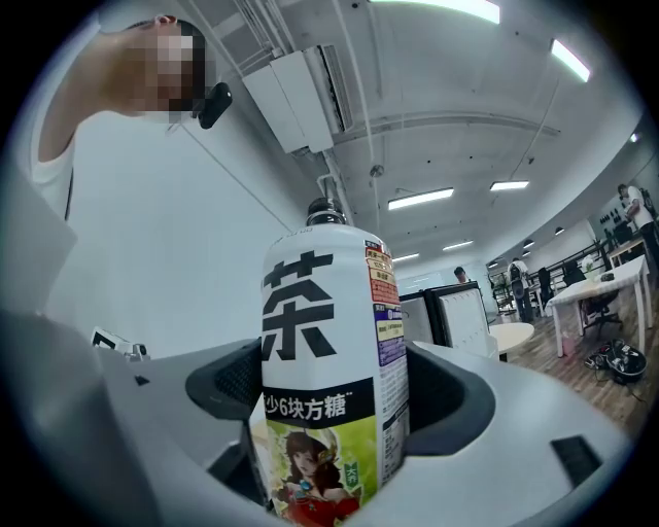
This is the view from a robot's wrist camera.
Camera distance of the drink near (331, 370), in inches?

2.4

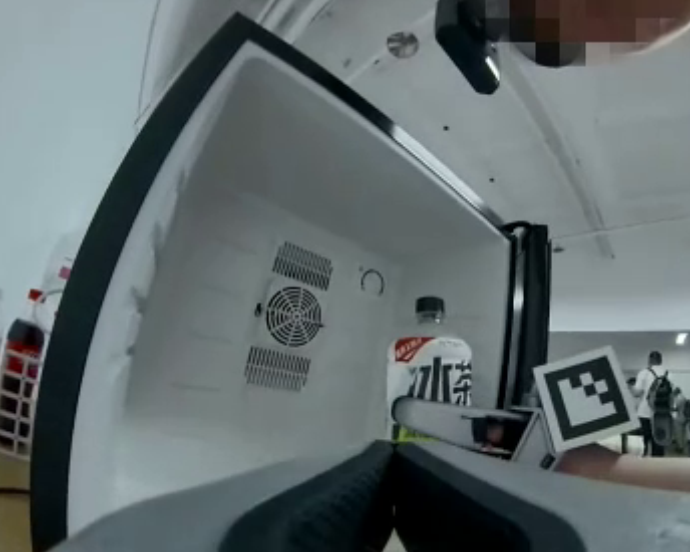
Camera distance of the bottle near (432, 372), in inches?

9.5

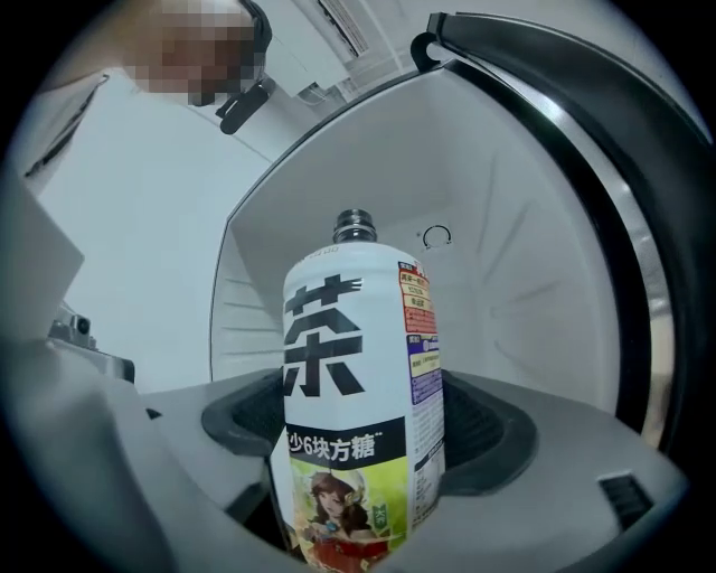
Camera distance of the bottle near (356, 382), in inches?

2.0

